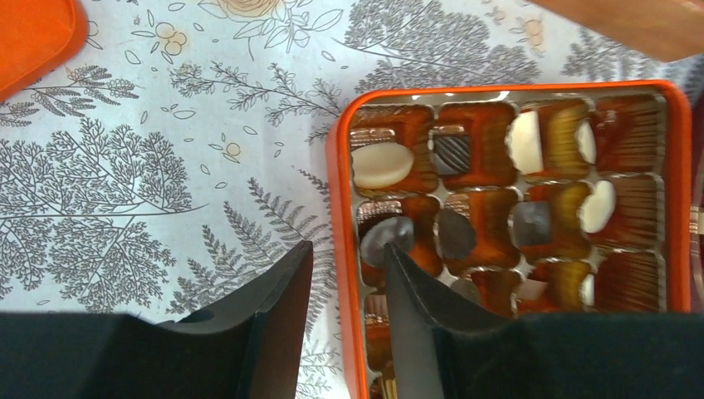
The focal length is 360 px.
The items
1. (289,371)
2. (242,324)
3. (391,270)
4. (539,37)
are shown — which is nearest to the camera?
(242,324)

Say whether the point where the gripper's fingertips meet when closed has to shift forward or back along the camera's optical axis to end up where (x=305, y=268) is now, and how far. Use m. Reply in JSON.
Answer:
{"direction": "back", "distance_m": 0.026}

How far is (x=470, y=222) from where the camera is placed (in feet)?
0.677

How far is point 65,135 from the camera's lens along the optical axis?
0.186 m

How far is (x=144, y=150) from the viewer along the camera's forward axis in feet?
0.634

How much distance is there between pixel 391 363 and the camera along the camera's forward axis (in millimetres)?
178

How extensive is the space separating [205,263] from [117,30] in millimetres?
133

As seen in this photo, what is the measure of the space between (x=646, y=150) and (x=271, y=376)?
227mm

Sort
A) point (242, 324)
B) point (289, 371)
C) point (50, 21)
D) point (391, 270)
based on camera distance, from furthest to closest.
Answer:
point (50, 21) → point (391, 270) → point (289, 371) → point (242, 324)

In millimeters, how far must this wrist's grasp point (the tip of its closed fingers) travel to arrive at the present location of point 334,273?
72

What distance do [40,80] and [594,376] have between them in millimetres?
250

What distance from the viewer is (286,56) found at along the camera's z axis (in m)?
0.202

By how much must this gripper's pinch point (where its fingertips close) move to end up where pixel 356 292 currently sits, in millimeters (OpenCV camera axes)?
(3, 21, 12)

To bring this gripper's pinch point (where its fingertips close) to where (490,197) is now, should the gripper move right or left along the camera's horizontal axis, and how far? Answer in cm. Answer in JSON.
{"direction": "right", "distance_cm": 8.1}

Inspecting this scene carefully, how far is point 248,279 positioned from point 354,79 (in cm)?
13.3

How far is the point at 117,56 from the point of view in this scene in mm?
187

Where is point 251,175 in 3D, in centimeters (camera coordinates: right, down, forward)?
(-5.9, -1.6, 20.4)

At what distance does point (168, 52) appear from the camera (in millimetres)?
192

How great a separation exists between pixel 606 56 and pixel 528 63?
59 millimetres

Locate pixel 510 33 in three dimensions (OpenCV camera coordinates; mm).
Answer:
(99, -108, 224)

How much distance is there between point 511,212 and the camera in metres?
0.203

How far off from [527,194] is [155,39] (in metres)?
0.227

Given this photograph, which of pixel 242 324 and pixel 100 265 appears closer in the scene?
pixel 242 324

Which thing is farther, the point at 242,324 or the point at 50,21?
the point at 50,21

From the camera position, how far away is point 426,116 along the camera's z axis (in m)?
0.176

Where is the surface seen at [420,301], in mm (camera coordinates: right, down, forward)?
(16, 23, 85)
